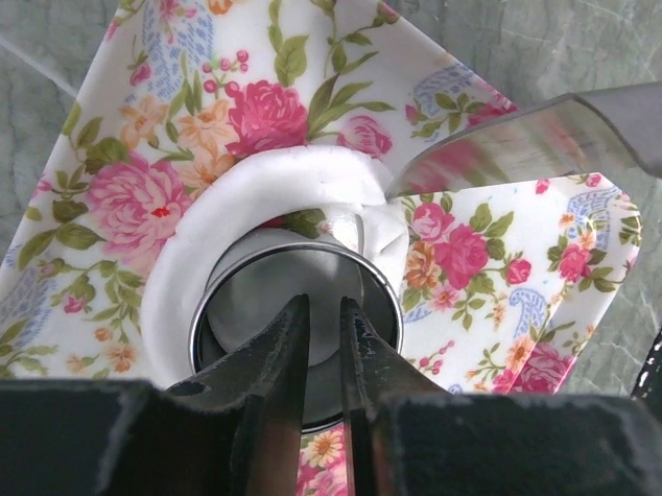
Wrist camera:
[request] how far is the white dough @ 194,251 away from the gripper tips
[reply] roughly 1.8 in
[request] Should the TCP slide left or right to align with the floral board @ 246,104?
[reply] left
[request] How far forward of the tool tip is the floral board @ 246,104, along the tool axis?
[reply] roughly 1.7 in
